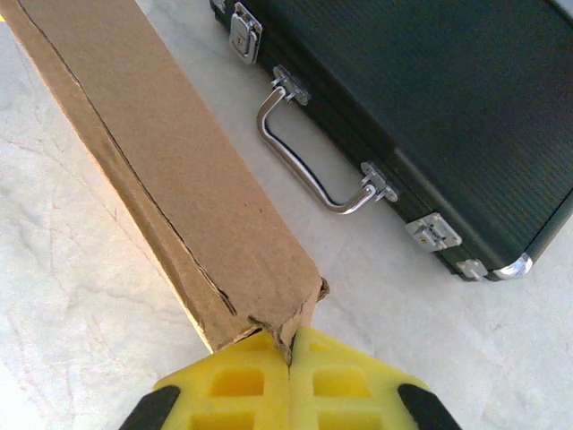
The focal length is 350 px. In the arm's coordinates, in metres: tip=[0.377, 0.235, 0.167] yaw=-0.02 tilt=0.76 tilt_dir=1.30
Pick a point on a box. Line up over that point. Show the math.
Box: at (237, 268)
Going straight down, the gripper lands at: (236, 328)
Error right in the image: about -0.014 m
Error up in the image: about 0.021 m
Image right, in the arm's axes = (cos(yaw), sin(yaw)) = (cos(-0.02), sin(-0.02)) = (1.000, -0.020)
Image up, in the arm's axes = (-sin(yaw), cos(yaw)) = (0.020, 1.000)
Move = error right * image right + error up * image up = -0.014 * (1.000, -0.020) + 0.021 * (0.020, 1.000) = (-0.014, 0.021) m
New position = tip + move = (0.377, 0.235) + (-0.014, 0.021) = (0.363, 0.256) m
Length of the move = sqrt((-0.014)^2 + 0.021^2) = 0.025 m
Lined up to begin with (within 0.02 m)? 0.025 >= 0.02, so no
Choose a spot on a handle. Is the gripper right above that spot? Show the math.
Handle: at (279, 94)
Going straight down, the gripper lands at: (236, 328)
Error right in the image: about 0.024 m
Error up in the image: about 0.161 m
Image right, in the arm's axes = (cos(yaw), sin(yaw)) = (cos(-0.02), sin(-0.02)) = (1.000, -0.020)
Image up, in the arm's axes = (-sin(yaw), cos(yaw)) = (0.020, 1.000)
Move = error right * image right + error up * image up = 0.024 * (1.000, -0.020) + 0.161 * (0.020, 1.000) = (0.027, 0.161) m
New position = tip + move = (0.377, 0.235) + (0.027, 0.161) = (0.404, 0.396) m
Length of the move = sqrt(0.027^2 + 0.161^2) = 0.163 m
Lined up (within 0.02 m)? 0.163 >= 0.02, so no
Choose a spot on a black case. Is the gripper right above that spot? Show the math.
Black case: at (446, 93)
Going straight down, the gripper lands at: (236, 328)
Error right in the image: about 0.128 m
Error up in the image: about 0.149 m
Image right, in the arm's axes = (cos(yaw), sin(yaw)) = (cos(-0.02), sin(-0.02)) = (1.000, -0.020)
Image up, in the arm's axes = (-sin(yaw), cos(yaw)) = (0.020, 1.000)
Move = error right * image right + error up * image up = 0.128 * (1.000, -0.020) + 0.149 * (0.020, 1.000) = (0.131, 0.146) m
New position = tip + move = (0.377, 0.235) + (0.131, 0.146) = (0.508, 0.381) m
Length of the move = sqrt(0.131^2 + 0.146^2) = 0.196 m
Lined up (within 0.02 m)? 0.196 >= 0.02, so no
